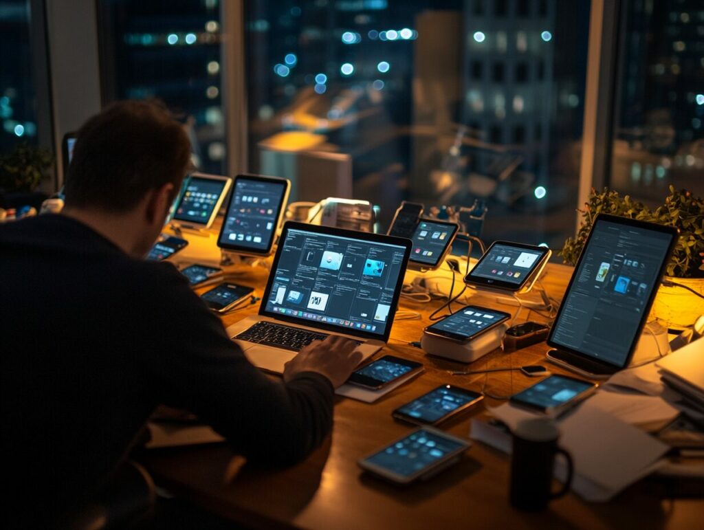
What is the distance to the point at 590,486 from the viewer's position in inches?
58.4

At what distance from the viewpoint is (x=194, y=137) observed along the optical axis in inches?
175

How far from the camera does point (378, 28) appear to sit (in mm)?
5215

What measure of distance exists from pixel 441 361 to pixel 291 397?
26.0 inches

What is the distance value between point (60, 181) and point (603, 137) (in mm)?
2868

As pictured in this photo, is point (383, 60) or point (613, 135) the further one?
point (383, 60)

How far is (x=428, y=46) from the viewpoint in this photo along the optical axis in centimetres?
528

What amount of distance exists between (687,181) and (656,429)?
2.98 meters

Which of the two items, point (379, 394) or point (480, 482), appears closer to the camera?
point (480, 482)

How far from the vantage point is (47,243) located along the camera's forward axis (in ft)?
4.73

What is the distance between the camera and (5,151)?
4203 millimetres

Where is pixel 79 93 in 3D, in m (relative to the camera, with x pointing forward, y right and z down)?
(4.71, -1.62, -1.02)

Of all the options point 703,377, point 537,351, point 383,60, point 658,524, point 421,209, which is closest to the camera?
point 658,524

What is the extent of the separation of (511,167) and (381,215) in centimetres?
186

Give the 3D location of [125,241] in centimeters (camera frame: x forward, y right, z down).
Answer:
(155, -44, -5)

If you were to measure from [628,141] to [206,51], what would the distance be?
2519mm

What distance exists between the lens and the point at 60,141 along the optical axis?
4.77 m

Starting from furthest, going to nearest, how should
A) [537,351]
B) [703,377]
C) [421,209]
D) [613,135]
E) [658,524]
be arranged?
1. [613,135]
2. [421,209]
3. [537,351]
4. [703,377]
5. [658,524]

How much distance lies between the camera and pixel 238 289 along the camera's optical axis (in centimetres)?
276

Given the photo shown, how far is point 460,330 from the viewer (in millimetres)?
2182

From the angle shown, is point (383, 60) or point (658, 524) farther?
point (383, 60)

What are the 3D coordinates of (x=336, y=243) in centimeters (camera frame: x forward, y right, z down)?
(232, -5, -6)

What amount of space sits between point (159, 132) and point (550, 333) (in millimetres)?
1198
